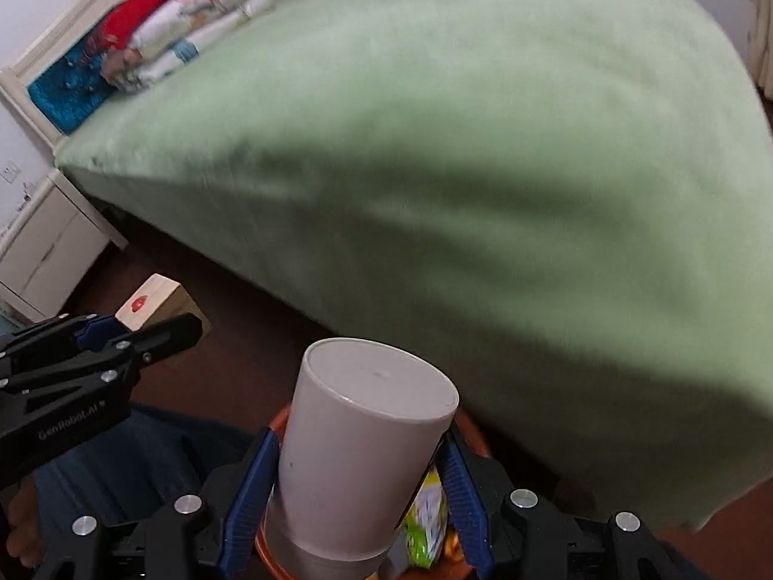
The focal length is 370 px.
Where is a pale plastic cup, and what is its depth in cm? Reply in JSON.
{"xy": [360, 453], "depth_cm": 9.1}
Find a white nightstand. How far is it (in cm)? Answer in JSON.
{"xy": [48, 238], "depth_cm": 105.0}
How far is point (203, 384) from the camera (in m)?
0.866
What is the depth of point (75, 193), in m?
1.061
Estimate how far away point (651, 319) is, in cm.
11.0
